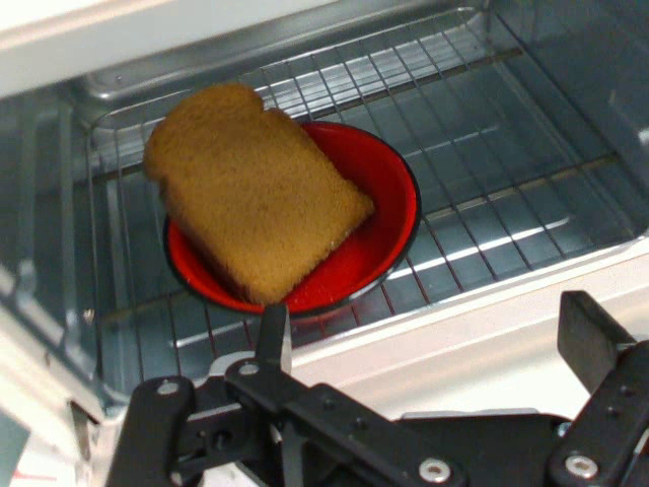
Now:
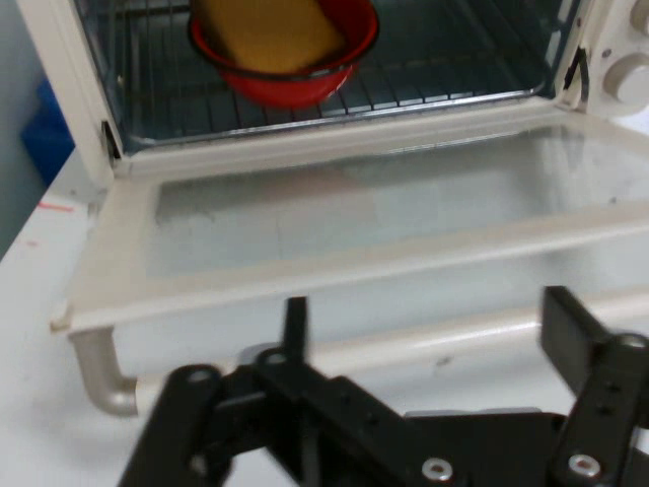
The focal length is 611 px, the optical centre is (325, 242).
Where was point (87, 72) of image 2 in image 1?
[26, 367]
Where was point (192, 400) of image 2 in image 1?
on the gripper
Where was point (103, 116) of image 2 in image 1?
[65, 394]
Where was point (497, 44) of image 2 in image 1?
[570, 150]
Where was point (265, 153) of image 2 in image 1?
hidden
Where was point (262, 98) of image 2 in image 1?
hidden
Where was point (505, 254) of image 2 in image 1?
out of view
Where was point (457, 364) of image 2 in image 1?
out of view
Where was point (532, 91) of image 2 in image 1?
[639, 231]
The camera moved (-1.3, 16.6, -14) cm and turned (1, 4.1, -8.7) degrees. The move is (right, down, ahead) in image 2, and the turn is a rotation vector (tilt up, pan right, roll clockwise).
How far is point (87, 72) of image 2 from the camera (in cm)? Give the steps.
In image 1: (26, 367)
Lens distortion: small
Without the rotation = (26, 367) rotated by (-1, -4.1, 8.7) degrees = (-48, 331)
Disparity in y = 331 - 72 = 259 px
Pixels from centre = 331 - 242 = 89 px
Depth = (focal length * move down - pixels from centre * move ahead) / disparity = (611 * 16.6 - 89 * (-14)) / 259 = (10142.6 - (-1246)) / 259 = 11388.6 / 259 = 44.0 cm
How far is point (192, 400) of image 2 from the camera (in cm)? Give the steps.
In image 1: it moves with the camera, so can't triangulate
Depth by eye: about 12.4 cm
